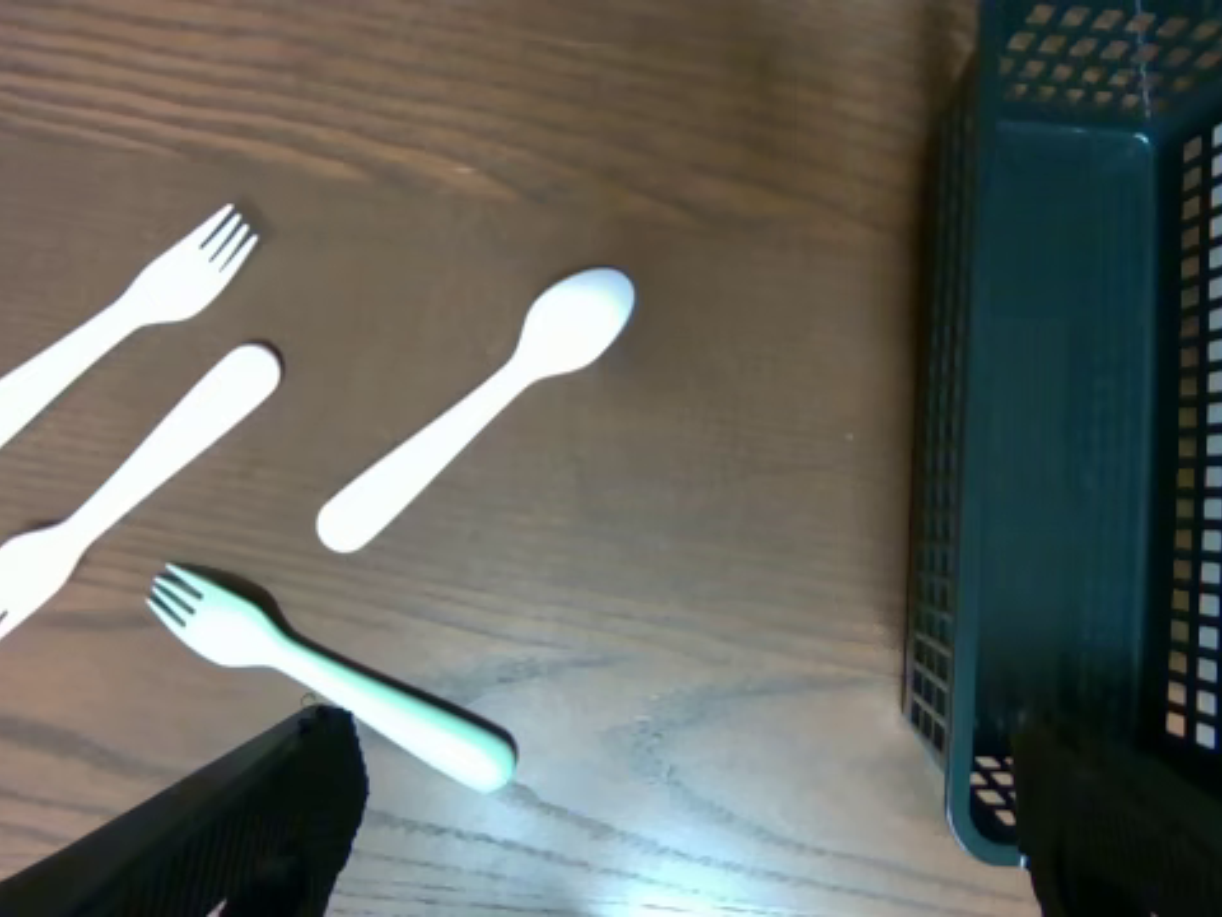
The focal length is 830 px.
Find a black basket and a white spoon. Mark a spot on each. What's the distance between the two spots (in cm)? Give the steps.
Black basket: pixel (1131, 492), depth ≈ 34.9 cm
White spoon: pixel (576, 319), depth ≈ 33.3 cm
Gap in the image plane ≈ 24.3 cm
Depth gap = 34.9 − 33.3 = 1.6 cm
Distance = √(gap in the image plane² + depth gap²) = √(24.3² + 1.6²) = 24.4 cm
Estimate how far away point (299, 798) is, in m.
0.089
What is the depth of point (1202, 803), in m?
0.068
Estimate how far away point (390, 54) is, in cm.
33.9
